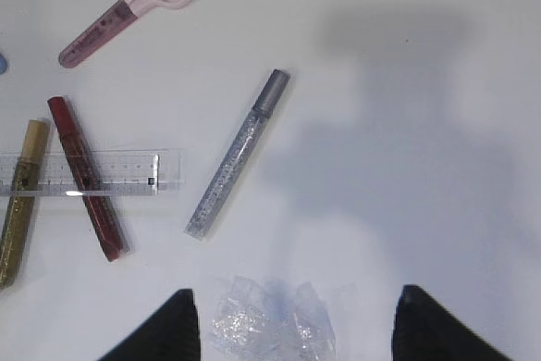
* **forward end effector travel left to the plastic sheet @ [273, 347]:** 141 mm
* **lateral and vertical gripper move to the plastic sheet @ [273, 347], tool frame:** Left: 11 mm, down: 141 mm
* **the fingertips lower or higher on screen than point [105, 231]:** Lower
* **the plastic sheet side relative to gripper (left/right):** Left
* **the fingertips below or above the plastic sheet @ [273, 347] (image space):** Above
